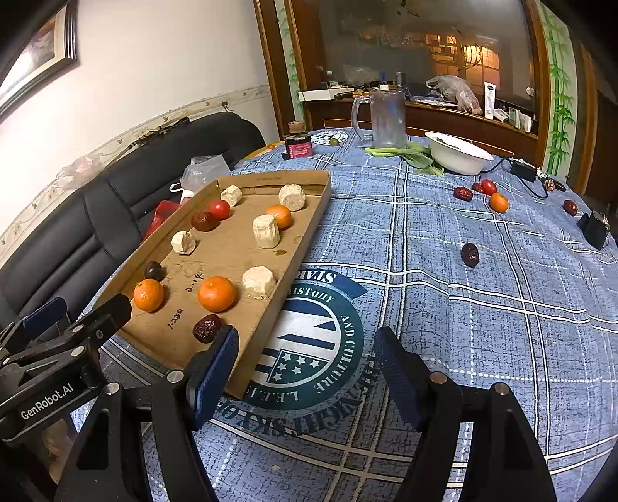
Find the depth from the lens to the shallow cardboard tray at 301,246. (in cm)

Looks like 21.5 cm.

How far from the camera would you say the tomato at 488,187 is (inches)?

Estimated at 11.4 in.

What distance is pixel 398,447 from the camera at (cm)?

The depth is 10.5 cm.

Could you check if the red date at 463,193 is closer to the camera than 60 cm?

Yes.

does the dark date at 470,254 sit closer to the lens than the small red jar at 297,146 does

Yes.

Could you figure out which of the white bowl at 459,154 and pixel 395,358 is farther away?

The farther one is the white bowl at 459,154.

